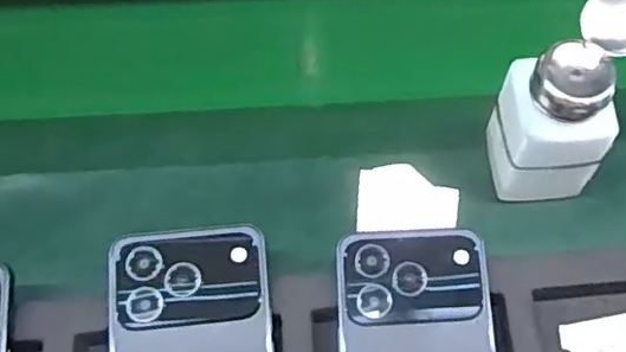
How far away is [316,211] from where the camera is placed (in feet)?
1.337

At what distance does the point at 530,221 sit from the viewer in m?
0.407

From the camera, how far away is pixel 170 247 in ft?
1.165

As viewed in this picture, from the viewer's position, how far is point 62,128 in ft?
1.501

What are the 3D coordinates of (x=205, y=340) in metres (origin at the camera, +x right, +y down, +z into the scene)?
(-0.050, 0.080, 0.339)

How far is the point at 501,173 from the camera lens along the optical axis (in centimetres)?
39.1

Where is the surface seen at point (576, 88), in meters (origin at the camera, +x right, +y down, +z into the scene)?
(0.130, -0.043, 0.332)

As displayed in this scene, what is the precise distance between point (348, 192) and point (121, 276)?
137mm

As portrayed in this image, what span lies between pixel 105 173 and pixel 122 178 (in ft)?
0.037

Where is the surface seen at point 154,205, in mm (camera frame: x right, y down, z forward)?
(-90, 18, 421)

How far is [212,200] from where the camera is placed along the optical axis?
418mm

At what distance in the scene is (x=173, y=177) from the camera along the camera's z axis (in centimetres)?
43.3

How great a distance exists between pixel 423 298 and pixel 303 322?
0.201 feet

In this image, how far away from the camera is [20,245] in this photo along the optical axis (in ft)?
1.351

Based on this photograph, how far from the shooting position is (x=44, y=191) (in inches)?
17.07
